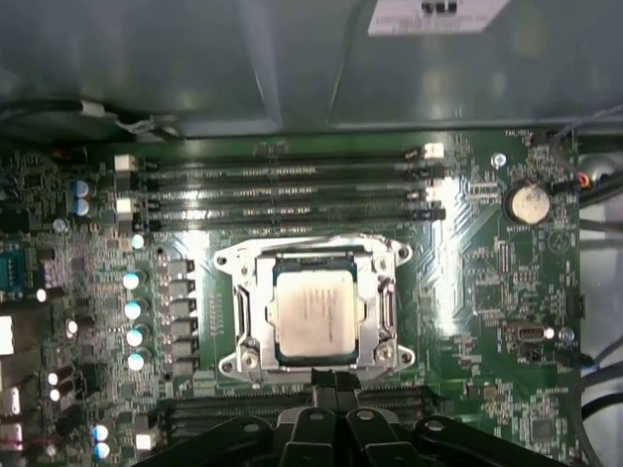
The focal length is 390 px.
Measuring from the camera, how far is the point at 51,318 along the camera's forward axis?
0.203m

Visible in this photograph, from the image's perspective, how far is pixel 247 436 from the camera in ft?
0.331

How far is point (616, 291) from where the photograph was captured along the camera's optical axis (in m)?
0.227

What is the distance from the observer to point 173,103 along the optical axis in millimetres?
162

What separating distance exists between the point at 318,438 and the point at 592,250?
0.213 meters

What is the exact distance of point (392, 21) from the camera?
0.320 ft

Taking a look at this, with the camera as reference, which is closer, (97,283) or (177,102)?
(177,102)

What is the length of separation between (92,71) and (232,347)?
141 mm

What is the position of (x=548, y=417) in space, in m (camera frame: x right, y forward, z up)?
(0.130, 0.213, -0.102)

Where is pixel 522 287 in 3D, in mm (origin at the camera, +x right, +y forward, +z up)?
(114, 211, -29)

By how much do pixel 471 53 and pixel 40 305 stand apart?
0.220 metres

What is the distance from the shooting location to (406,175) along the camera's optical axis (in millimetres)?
203

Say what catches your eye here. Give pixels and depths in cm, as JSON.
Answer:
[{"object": "green motherboard", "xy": [481, 284], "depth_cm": 21.0}, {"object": "metal-framed socket", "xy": [238, 322], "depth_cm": 20.2}, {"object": "cpu", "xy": [313, 314], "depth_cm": 19.9}]

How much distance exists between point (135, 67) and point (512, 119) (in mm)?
174

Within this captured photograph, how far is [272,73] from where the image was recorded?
0.131 meters

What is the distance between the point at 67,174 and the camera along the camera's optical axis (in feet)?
0.665

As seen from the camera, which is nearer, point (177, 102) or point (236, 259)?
point (177, 102)
